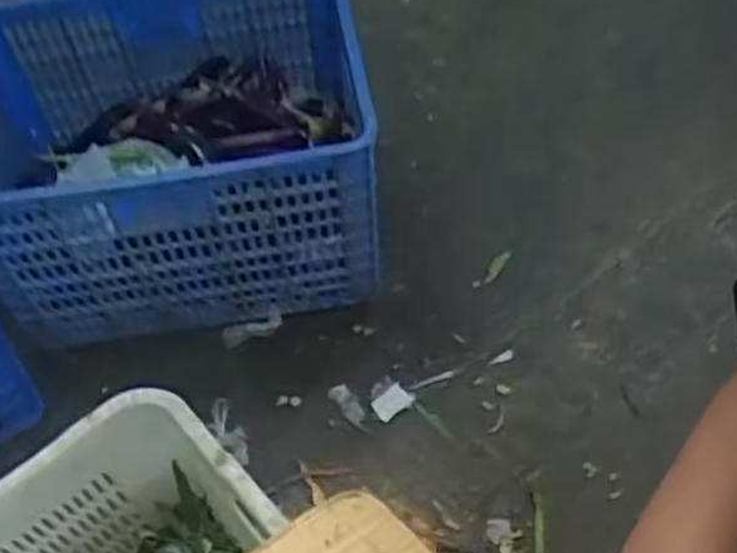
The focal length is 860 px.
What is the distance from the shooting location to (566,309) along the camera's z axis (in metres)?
1.388

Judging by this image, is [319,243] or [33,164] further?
[33,164]

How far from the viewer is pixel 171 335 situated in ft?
4.559

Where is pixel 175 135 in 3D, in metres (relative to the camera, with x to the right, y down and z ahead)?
(-0.323, -0.236, 1.445)

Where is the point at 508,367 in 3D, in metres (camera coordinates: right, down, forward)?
(0.212, 0.138, 1.301)

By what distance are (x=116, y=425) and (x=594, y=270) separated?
2.649ft

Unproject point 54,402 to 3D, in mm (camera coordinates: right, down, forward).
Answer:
(-526, 211, 1423)

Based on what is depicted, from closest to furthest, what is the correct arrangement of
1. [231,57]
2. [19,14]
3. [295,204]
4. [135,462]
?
[135,462] < [295,204] < [19,14] < [231,57]

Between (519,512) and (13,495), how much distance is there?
0.653 meters

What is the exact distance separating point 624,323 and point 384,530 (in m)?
1.019

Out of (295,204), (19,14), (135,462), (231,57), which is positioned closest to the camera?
(135,462)

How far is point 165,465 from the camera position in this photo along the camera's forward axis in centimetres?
108.4

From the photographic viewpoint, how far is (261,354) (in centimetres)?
143.5

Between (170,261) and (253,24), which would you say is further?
(253,24)

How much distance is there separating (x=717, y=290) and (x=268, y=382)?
2.439 ft

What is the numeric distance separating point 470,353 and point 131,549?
576mm

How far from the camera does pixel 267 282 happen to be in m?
1.342

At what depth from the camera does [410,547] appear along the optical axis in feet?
1.336

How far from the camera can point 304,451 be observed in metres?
1.235

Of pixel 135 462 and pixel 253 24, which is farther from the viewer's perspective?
pixel 253 24

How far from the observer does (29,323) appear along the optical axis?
130.6cm

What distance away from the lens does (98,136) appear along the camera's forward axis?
1487 mm

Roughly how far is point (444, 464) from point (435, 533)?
10.4 cm
